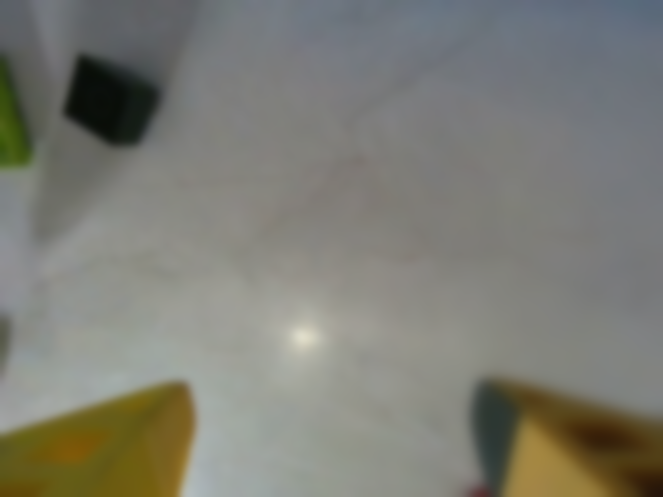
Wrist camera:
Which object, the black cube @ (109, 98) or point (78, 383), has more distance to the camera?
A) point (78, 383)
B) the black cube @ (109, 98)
A)
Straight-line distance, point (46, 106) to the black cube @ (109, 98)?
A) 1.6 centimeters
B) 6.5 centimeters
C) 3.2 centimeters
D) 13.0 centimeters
B)
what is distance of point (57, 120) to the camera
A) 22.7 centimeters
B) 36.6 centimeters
A)
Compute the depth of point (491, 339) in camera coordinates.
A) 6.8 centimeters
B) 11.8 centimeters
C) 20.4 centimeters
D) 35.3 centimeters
C)
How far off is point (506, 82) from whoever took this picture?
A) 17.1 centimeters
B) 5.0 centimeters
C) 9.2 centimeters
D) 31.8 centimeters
A)
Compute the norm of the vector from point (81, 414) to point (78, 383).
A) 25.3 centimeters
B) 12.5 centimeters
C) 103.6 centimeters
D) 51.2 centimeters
A)
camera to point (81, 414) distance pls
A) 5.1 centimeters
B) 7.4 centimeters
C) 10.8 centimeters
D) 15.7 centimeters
B)
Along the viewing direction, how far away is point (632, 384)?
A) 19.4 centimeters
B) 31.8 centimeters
A)
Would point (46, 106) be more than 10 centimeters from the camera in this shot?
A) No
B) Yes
B)
